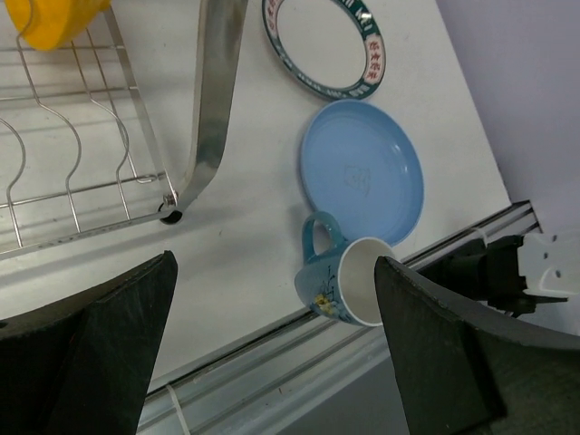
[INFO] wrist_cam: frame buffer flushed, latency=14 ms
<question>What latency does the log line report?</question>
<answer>The log line reports a latency of 14 ms.</answer>
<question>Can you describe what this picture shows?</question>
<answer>Two dark gripper fingers reach over a white surface holding a mug, a blue plate, a white plate with a green patterned rim, and a metal wire rack with something yellow in it.</answer>
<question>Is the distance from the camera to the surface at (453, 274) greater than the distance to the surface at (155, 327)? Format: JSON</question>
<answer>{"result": true}</answer>
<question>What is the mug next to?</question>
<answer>A blue plate</answer>
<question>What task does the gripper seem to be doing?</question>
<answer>Handling dishes near a rack</answer>
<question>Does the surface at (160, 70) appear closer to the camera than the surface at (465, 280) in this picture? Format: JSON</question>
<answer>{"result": true}</answer>
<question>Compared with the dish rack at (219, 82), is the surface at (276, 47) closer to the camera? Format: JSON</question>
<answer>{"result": false}</answer>
